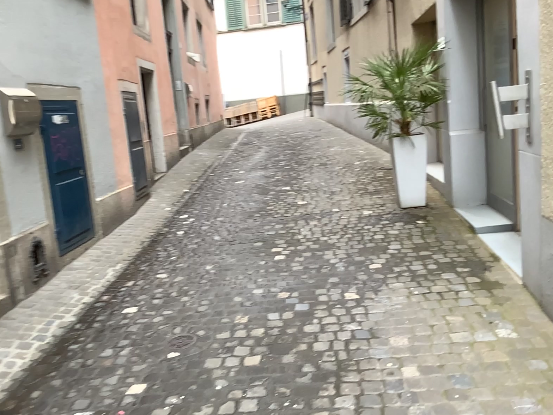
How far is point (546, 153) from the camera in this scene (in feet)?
9.79

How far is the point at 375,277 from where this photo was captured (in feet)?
12.6

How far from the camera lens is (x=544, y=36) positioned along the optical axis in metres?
2.77

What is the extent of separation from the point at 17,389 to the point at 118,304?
3.45ft

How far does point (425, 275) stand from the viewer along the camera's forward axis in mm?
3793

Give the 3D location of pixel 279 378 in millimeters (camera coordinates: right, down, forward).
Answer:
(15, 828, 2745)

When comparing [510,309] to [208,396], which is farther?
[510,309]

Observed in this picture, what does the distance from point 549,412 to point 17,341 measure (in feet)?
9.36

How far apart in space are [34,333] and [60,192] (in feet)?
4.49

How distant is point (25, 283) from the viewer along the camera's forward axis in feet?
12.9

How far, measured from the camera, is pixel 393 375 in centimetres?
267

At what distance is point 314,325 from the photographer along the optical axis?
3.24 m

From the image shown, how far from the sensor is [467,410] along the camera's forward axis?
237cm

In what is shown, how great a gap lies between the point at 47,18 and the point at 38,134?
98 centimetres

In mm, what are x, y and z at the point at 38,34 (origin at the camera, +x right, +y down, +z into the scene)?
(-1848, -1349, 4258)

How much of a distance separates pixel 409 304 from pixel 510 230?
1484 mm

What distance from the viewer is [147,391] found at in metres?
2.74

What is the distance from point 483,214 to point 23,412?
3931 mm

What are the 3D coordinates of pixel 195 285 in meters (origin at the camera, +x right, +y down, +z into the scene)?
(-0.59, 0.57, 4.06)

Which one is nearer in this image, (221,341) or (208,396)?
(208,396)
